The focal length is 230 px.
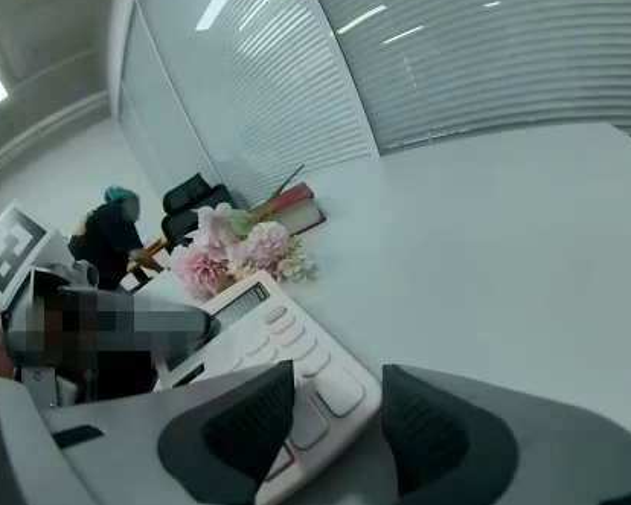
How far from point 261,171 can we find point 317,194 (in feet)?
2.326

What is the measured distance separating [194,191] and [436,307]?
1601 mm

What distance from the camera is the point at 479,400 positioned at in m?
0.061

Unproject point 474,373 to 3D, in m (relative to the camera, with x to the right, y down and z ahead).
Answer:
(0.082, 0.063, 0.096)

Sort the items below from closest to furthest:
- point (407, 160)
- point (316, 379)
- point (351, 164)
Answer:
point (316, 379) < point (407, 160) < point (351, 164)

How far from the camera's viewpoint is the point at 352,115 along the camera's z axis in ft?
2.186

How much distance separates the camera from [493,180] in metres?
0.247

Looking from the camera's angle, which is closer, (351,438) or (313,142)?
(351,438)

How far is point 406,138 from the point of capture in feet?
2.031

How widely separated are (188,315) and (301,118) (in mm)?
846

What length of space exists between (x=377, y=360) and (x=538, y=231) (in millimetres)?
174

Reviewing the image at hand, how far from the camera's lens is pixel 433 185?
1.035ft

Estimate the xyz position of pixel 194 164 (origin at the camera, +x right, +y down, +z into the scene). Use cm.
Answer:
(-93.3, -67.1, 160.4)

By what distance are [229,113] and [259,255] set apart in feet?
3.671

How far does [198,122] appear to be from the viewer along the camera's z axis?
1.246 m

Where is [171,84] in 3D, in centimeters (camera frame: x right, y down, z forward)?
(-96.1, -108.7, 118.5)

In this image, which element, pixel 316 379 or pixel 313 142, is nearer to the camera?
pixel 316 379

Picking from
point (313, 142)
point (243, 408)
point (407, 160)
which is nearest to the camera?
point (243, 408)

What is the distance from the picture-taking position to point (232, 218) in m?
0.255

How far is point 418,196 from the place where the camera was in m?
0.305

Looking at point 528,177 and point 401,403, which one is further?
point 528,177

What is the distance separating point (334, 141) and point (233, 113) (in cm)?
60.1

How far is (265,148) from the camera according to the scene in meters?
1.020
